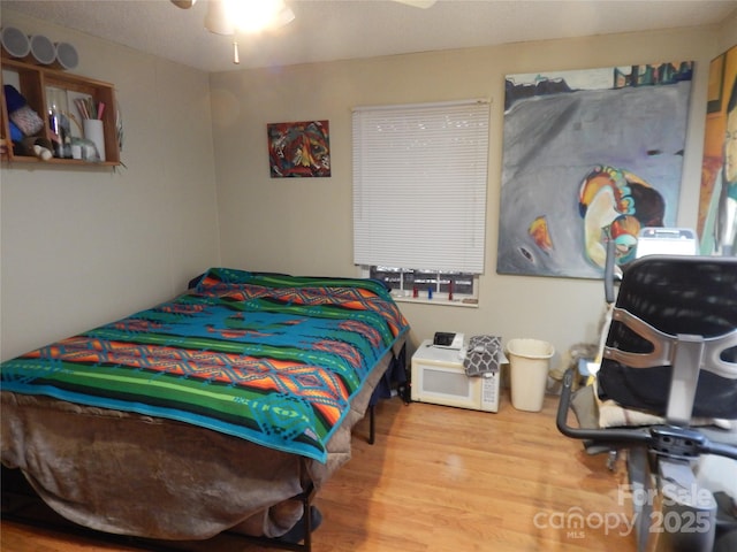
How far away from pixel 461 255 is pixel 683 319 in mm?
2042

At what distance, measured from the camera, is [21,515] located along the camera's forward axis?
81.7 inches

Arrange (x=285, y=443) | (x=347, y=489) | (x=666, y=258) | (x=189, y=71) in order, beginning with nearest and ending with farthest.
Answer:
(x=666, y=258) → (x=285, y=443) → (x=347, y=489) → (x=189, y=71)

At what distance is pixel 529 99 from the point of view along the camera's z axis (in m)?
2.99

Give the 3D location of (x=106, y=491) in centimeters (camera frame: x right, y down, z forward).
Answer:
(-105, 87, 184)

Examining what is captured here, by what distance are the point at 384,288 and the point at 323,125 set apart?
4.33 ft

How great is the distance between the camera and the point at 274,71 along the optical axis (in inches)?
138

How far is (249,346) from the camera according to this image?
7.34ft

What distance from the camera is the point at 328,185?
3.57m

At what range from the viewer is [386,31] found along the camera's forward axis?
2738 millimetres

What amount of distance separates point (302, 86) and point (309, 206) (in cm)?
90

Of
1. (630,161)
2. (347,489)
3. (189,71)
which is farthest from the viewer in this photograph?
(189,71)

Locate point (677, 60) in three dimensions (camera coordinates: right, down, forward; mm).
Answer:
(1825, -1275, 2705)

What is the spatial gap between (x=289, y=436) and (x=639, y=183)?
8.51ft

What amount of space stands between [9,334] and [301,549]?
1.82 meters

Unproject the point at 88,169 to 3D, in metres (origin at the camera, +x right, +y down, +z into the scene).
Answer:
(-1.66, -0.63, 2.72)

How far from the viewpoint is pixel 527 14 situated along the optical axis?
8.16ft

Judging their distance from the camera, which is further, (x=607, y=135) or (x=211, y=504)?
(x=607, y=135)

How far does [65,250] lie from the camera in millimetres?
2605

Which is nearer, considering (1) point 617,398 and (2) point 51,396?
(1) point 617,398

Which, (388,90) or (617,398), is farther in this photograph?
(388,90)

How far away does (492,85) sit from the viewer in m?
3.07

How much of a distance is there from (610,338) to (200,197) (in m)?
3.17
